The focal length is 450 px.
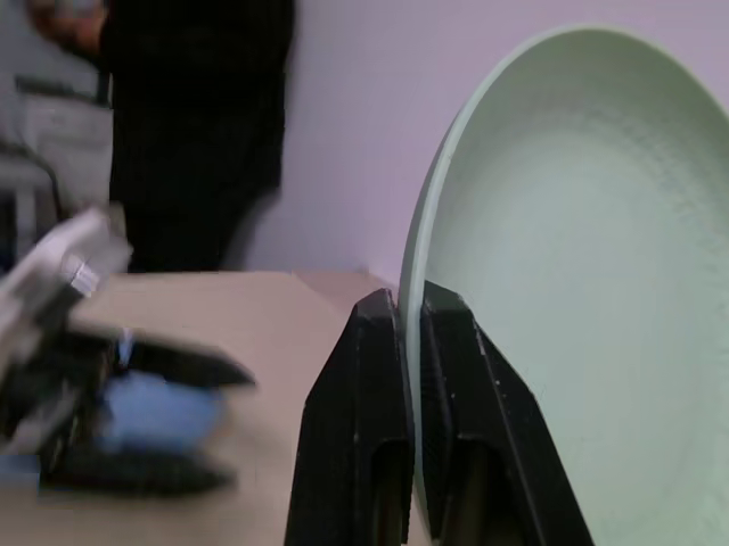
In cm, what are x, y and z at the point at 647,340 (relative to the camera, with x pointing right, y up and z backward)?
(9.8, -2.3, -15.1)

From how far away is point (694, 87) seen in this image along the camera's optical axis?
5.70 inches

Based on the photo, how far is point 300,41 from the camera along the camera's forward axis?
1.00 m

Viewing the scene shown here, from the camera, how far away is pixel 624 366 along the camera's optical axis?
5.65 inches

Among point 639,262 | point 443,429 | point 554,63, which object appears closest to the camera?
point 443,429

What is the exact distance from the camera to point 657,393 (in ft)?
0.49

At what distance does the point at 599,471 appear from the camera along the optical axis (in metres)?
0.13

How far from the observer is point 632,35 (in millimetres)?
123

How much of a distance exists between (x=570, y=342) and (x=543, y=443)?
0.264ft

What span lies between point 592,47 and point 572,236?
2.09 inches

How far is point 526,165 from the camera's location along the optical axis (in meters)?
0.13

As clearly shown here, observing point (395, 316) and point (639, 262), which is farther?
point (639, 262)

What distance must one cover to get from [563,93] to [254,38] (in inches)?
36.34

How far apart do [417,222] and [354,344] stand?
0.03 metres

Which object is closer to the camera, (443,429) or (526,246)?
(443,429)

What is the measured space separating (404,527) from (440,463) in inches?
0.41

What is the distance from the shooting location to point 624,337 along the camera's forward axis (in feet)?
0.48

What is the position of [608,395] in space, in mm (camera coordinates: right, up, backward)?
(77, -38, -138)

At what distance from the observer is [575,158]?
0.458 feet

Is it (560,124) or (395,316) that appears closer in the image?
(395,316)

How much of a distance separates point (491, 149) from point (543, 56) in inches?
1.00

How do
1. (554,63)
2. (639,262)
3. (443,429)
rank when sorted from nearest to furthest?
1. (443,429)
2. (554,63)
3. (639,262)

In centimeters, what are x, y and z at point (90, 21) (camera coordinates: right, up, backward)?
(-53.6, 50.3, -88.8)
